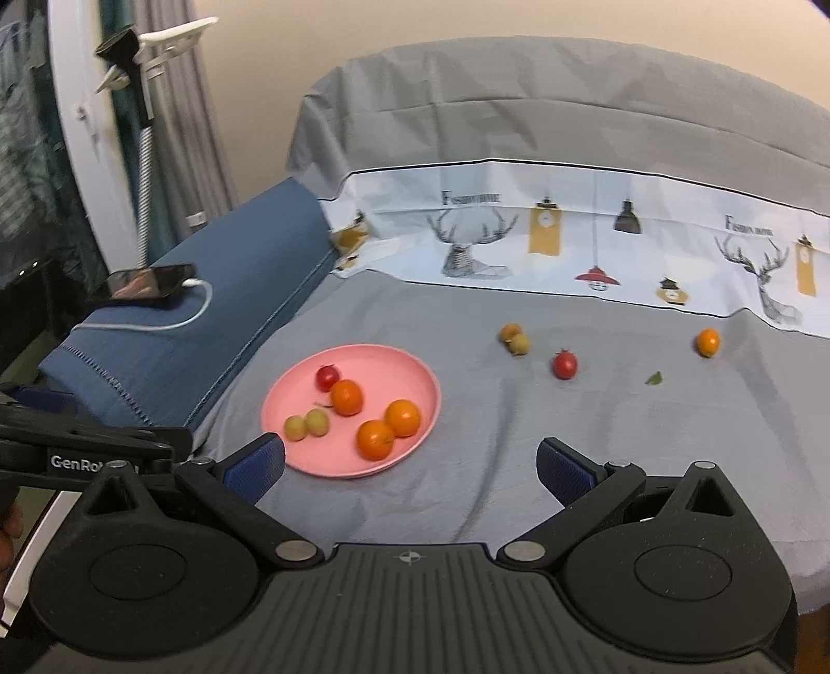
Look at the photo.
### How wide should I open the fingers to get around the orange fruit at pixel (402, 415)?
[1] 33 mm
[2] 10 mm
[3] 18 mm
[1]

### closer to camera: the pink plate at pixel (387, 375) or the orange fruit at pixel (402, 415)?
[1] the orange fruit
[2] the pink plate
[1]

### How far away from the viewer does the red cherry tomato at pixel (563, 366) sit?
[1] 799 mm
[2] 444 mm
[2]

